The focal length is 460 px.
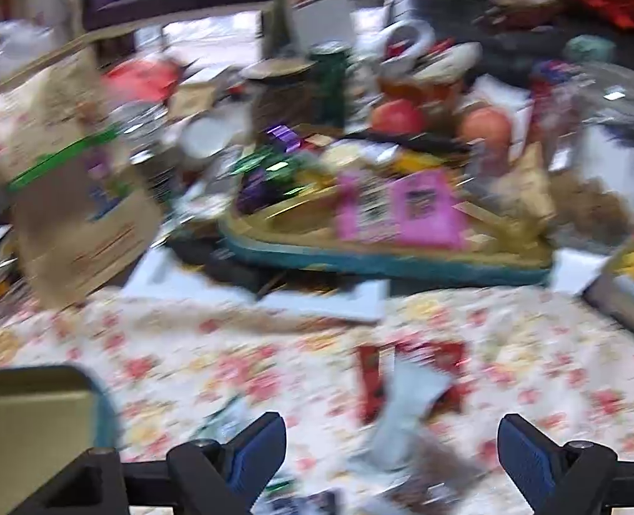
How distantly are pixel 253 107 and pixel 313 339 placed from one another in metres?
0.327

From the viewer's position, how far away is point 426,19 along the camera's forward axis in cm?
122.1

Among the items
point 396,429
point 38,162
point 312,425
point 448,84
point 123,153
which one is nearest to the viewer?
point 396,429

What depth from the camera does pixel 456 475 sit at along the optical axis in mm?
246

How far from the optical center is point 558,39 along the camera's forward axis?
99.7 cm

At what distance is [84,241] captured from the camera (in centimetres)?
40.8

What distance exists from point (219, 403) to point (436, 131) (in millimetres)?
449

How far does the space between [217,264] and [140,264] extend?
10.0 centimetres

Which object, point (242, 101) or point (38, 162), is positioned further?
point (242, 101)

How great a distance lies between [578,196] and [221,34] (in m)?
2.816

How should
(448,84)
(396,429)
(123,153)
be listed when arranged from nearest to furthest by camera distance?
(396,429), (123,153), (448,84)

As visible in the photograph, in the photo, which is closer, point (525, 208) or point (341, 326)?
point (341, 326)

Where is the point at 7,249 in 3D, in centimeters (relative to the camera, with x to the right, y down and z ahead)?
(-35.3, -1.9, 44.2)

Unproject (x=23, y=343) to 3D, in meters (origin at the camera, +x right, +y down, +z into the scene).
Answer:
(-0.284, 0.070, 0.376)

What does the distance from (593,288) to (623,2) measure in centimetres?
143.9

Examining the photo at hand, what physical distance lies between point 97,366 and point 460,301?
0.318 meters

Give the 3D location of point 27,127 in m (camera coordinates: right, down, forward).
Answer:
(-0.285, -0.131, 0.377)

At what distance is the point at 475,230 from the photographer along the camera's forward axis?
418mm

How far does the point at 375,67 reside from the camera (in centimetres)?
68.8

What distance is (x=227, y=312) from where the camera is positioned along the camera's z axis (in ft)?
1.238

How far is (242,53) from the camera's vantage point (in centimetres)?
252.6

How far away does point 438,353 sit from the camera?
0.320 m
